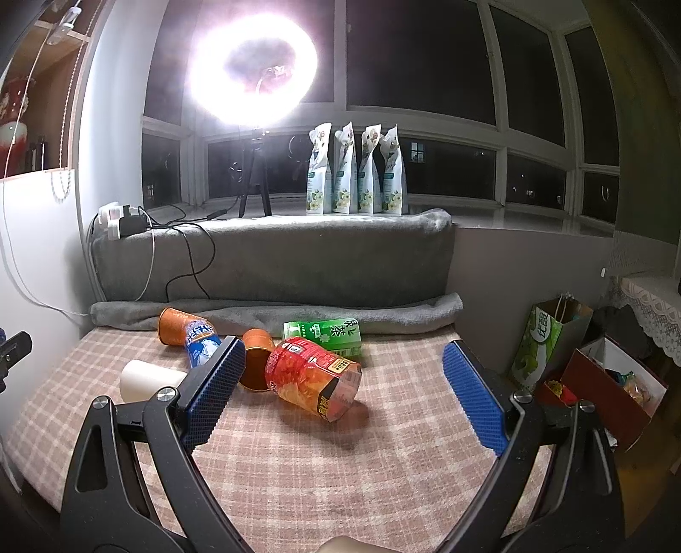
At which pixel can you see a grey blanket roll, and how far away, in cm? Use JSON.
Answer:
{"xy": [277, 315], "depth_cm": 45.0}

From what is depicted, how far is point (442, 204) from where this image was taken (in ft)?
4.02

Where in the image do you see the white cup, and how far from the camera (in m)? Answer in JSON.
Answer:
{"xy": [145, 379], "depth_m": 0.231}

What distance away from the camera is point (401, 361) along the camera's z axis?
38.7 centimetres

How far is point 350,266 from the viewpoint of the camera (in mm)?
477

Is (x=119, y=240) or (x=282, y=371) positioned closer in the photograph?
(x=282, y=371)

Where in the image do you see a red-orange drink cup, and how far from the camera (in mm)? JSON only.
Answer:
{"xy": [313, 379], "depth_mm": 262}

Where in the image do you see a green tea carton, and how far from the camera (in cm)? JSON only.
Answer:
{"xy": [326, 334], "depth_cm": 37.3}

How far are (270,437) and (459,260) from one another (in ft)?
1.48

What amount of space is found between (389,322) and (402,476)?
269 mm

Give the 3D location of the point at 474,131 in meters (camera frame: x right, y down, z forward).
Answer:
(0.686, -0.710, 1.093)

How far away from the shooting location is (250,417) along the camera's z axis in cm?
27.6

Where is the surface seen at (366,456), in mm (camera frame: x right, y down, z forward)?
(26, 199, 226)

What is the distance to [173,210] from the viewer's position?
941 mm

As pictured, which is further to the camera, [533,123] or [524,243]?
[533,123]

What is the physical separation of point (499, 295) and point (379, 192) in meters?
0.38

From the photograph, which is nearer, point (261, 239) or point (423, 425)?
point (423, 425)

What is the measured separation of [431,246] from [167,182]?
1.12 meters

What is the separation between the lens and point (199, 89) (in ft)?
1.30

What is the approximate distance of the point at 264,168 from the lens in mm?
509

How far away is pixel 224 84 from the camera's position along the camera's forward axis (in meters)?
0.43
